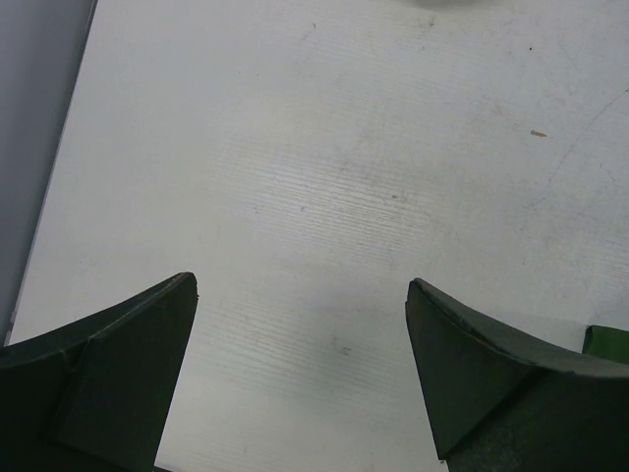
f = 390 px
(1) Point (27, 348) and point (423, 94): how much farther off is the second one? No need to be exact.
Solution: roughly 0.24 m
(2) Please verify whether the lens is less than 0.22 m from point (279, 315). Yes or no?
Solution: no
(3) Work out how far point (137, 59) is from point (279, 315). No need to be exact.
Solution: roughly 0.25 m
